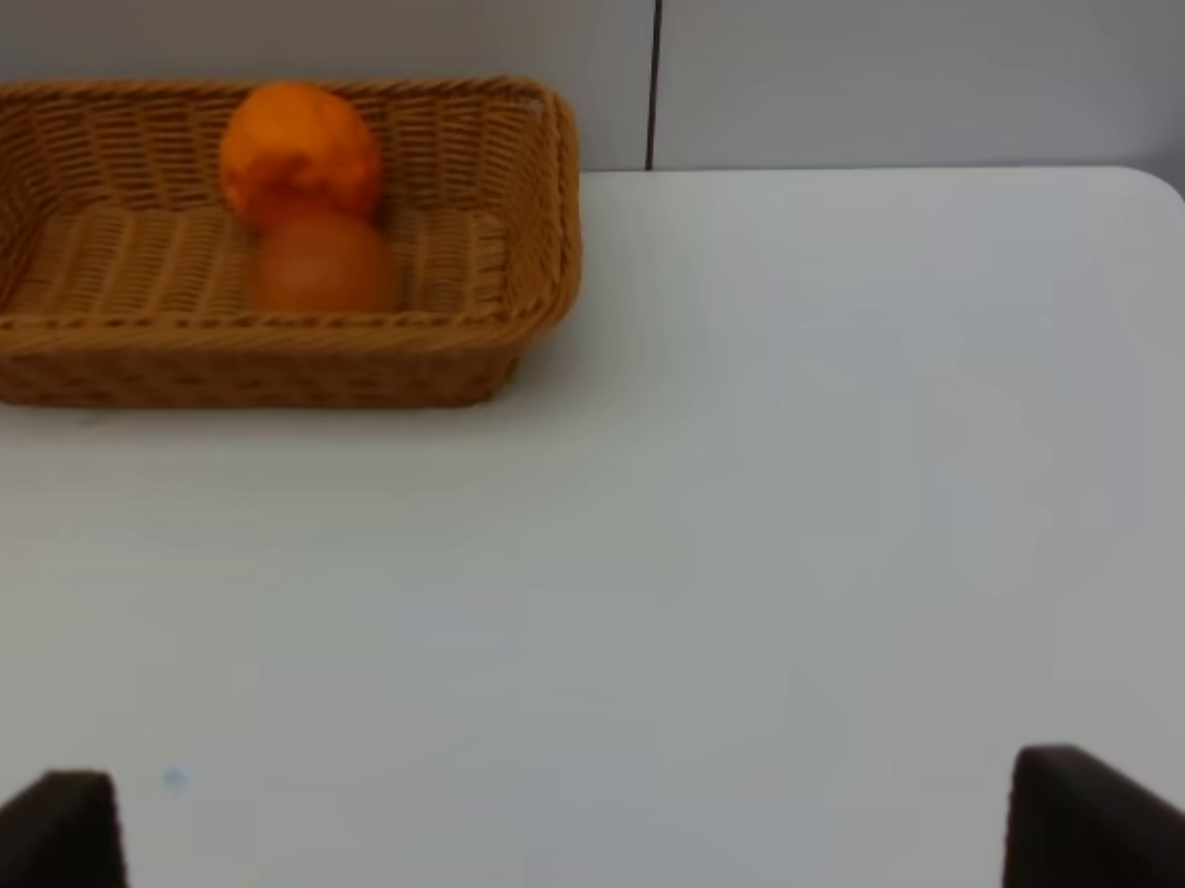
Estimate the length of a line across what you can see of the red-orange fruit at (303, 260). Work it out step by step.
Physical span ≈ 6.0 cm
Edge pixels: (253, 260), (391, 260)
Span in the image = 391 − 253 = 138 px
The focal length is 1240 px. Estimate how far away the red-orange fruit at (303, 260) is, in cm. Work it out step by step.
Distance from the camera = focal length × physical span / span in the image = 1240 × 6.0 / 138 = 53.9 cm
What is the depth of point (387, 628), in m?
0.471
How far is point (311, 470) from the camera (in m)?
0.529
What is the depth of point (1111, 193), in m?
0.656
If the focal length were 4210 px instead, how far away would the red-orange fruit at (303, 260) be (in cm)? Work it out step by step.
Distance from the camera = focal length × physical span / span in the image = 4210 × 6.0 / 138 = 183.0 cm
